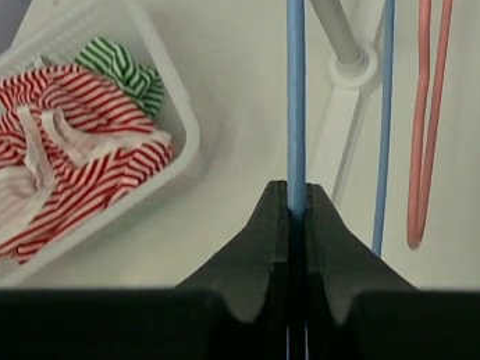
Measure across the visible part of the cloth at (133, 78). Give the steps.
True size: about 11.0 cm
Endpoints: (86, 44), (163, 101)
Apparent size = sqrt((163 - 86)^2 + (101 - 44)^2) = 96 px
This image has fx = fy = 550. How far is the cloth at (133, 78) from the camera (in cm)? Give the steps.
Depth = focal length * true size / apparent size = 550 * 11.0 / 96 = 63.0 cm
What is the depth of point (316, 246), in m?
0.10
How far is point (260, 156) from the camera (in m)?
0.60
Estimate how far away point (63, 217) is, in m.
0.54
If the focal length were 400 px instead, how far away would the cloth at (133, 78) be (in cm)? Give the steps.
Depth = focal length * true size / apparent size = 400 * 11.0 / 96 = 45.8 cm
